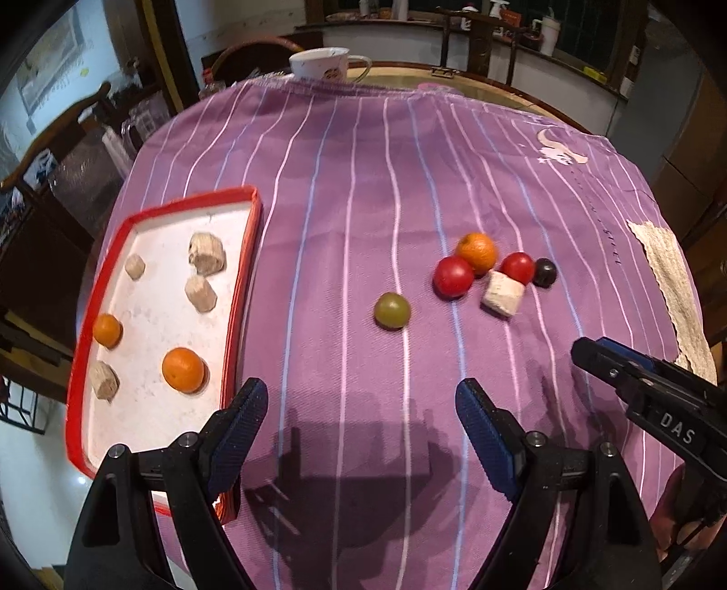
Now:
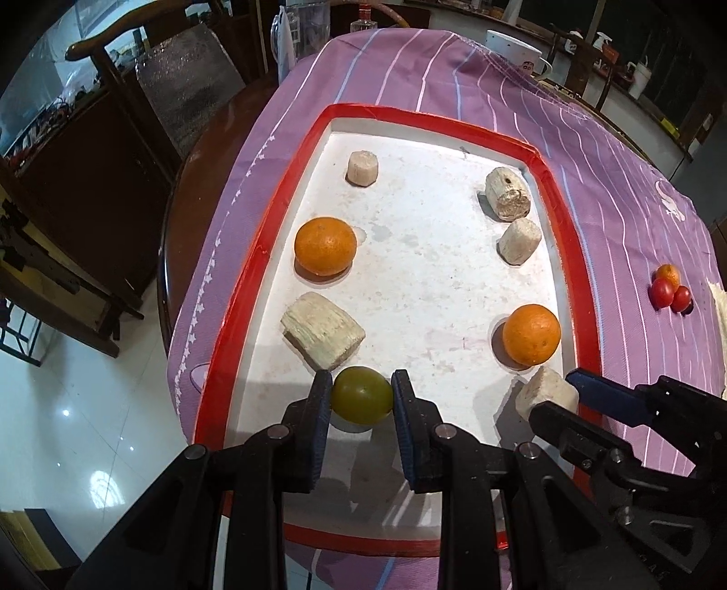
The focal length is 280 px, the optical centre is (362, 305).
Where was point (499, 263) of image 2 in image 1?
[194, 313]
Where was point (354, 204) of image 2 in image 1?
[131, 295]
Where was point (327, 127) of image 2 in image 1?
[129, 235]
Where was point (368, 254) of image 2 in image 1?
[129, 327]
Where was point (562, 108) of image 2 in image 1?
[393, 97]
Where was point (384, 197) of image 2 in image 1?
[145, 283]
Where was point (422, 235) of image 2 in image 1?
[154, 307]
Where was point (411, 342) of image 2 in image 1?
[138, 378]
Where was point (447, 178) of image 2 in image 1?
[184, 251]
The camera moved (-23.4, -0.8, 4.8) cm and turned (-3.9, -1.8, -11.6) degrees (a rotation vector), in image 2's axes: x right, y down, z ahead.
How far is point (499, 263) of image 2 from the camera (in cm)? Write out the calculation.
Match in image 1: (194, 313)
Lens distortion: too large to triangulate
Depth by eye ≈ 17.3 cm
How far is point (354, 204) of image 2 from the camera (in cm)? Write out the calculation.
Match in image 1: (131, 295)
Lens distortion: too large to triangulate
Depth by eye ≈ 18.7 cm
